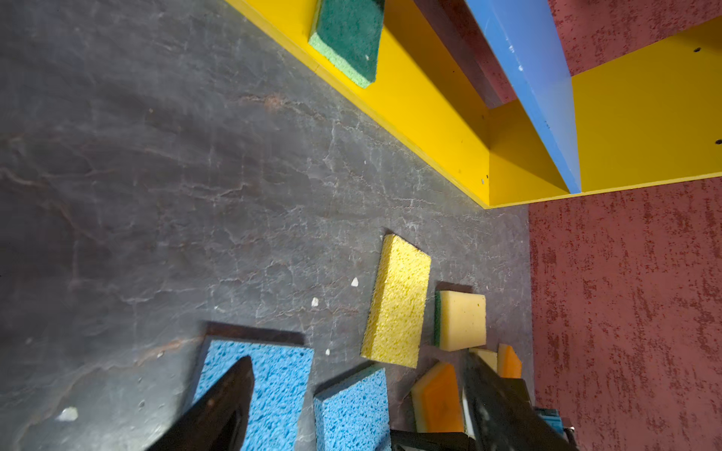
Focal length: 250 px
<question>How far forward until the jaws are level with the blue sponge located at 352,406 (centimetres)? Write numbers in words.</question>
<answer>Seven centimetres</answer>
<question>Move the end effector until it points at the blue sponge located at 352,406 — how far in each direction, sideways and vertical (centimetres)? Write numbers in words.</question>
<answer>Left zero centimetres and down fourteen centimetres</answer>
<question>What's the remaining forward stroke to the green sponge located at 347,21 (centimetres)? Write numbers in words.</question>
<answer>Twenty-three centimetres</answer>
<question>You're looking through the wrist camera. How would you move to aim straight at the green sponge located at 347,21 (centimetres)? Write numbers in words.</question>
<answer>Left one centimetre and up fourteen centimetres</answer>
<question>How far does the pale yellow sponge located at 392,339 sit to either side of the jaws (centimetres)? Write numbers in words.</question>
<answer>Right four centimetres</answer>
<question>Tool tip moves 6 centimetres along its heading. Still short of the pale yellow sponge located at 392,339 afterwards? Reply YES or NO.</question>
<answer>YES</answer>
